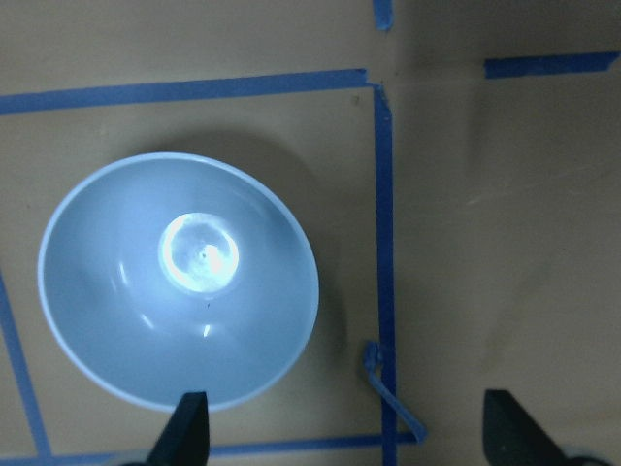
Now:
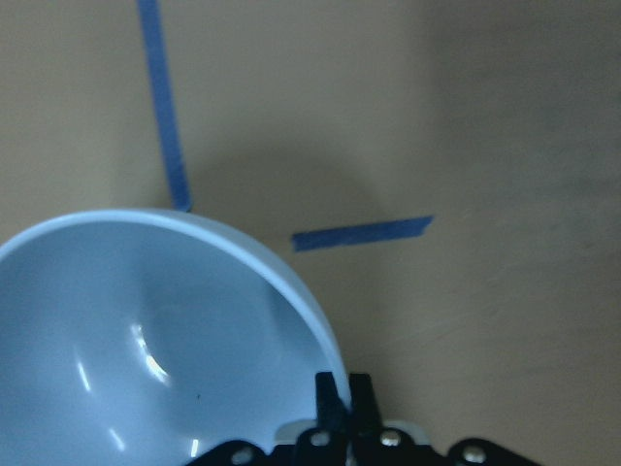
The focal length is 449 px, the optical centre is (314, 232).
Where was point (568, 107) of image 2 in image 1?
out of view
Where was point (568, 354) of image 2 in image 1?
out of view
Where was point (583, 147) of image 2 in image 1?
out of view
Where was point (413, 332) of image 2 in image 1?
[579, 168]
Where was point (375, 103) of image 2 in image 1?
out of view
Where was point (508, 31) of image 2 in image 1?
out of view
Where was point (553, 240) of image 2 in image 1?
out of view
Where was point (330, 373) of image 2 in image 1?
on the gripper
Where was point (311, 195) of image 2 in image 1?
[509, 21]
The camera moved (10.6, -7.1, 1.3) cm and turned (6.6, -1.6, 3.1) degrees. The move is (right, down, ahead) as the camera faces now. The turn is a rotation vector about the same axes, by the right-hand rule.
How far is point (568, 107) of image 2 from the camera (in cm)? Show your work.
Same point in image 1: out of view, so can't triangulate
Depth ≈ 22.3 cm
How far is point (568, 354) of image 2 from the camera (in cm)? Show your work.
Same point in image 1: out of view, so can't triangulate
Depth ≈ 24.9 cm
